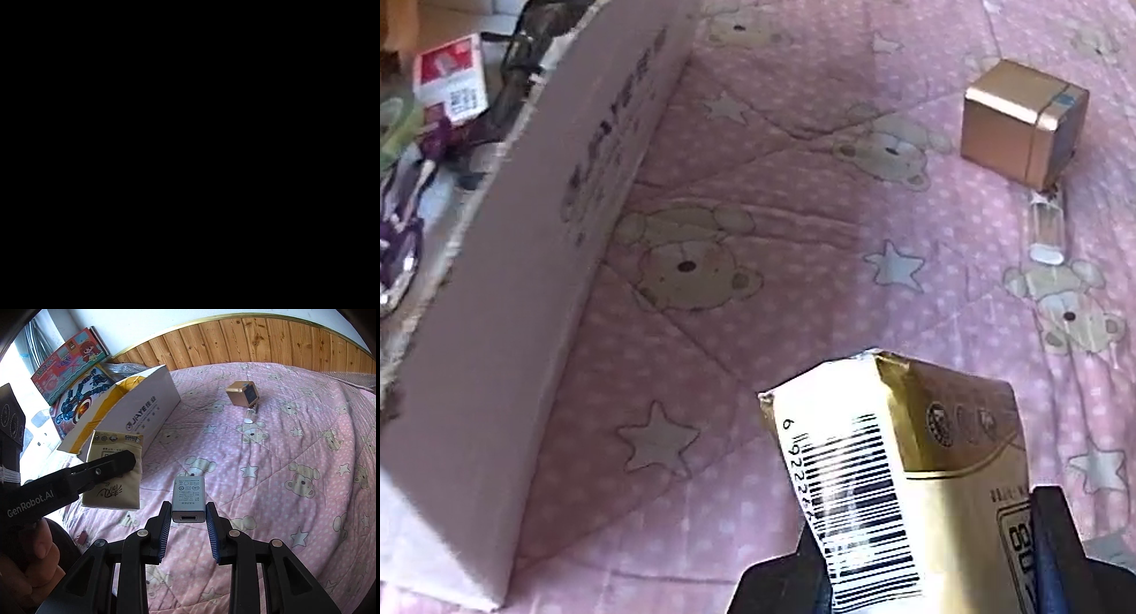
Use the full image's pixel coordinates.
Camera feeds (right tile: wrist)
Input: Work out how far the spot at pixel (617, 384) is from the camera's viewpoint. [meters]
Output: That's 0.254 m.
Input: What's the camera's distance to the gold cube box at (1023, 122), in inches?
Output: Its depth is about 12.5 in.
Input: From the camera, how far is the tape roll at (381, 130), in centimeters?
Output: It's about 28.6 cm away.
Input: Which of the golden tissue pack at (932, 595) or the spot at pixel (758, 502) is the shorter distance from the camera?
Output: Pretty sure it's the golden tissue pack at (932, 595).
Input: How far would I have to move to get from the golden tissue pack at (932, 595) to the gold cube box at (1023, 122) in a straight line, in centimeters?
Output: The distance is about 28.8 cm.
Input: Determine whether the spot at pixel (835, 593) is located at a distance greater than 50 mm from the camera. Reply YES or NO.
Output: YES
